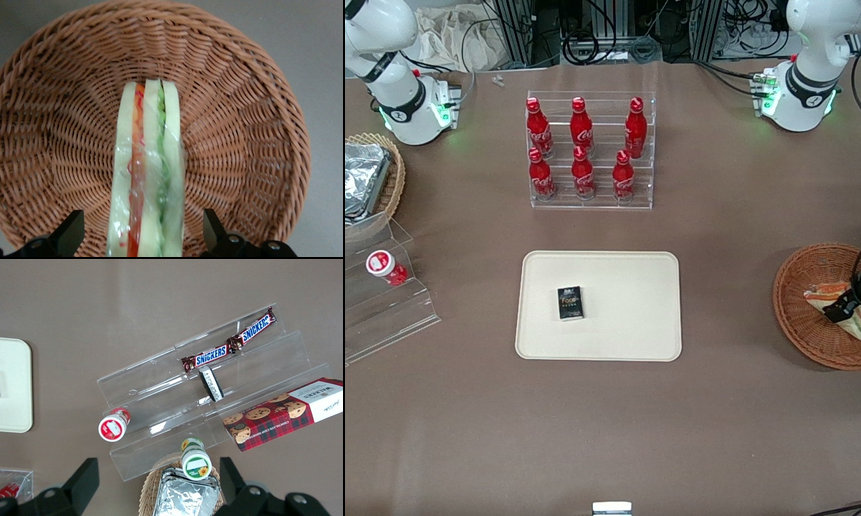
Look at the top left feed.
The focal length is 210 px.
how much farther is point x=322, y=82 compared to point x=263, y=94 It's 0.042 metres deeper.
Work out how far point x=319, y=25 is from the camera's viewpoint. 0.204 metres.
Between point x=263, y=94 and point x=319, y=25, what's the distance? roughly 0.106 metres
